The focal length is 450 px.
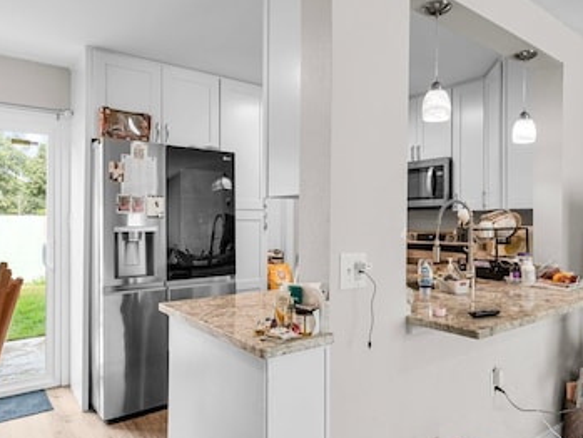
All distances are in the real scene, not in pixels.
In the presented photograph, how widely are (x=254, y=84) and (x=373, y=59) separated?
2444mm

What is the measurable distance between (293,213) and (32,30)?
2.46m

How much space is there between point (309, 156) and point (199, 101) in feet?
7.52

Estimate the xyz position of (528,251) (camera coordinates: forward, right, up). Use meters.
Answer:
(2.92, 1.64, -0.22)

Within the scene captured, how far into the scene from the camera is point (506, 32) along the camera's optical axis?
6.92 feet

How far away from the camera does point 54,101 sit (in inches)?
141

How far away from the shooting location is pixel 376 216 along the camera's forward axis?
5.21ft

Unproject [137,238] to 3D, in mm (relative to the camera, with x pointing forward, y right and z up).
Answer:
(3168, -1033, -131)

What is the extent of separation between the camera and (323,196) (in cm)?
149

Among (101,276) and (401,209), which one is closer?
(401,209)

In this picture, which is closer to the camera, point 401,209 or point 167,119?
point 401,209

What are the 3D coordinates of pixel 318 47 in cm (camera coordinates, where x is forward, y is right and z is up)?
(150, 10, 58)

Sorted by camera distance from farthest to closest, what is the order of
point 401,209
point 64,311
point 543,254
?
point 64,311
point 543,254
point 401,209

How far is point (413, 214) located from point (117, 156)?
109 inches

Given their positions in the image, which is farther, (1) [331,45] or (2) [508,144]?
(2) [508,144]

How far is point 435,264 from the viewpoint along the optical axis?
2515 mm

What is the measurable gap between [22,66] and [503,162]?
3.61 m

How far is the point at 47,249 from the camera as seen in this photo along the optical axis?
144 inches

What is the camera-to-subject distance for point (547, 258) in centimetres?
259

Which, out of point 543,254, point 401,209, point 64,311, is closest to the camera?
point 401,209

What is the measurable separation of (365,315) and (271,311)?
0.40 metres

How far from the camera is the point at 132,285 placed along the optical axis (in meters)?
3.17

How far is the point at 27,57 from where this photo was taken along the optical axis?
343cm
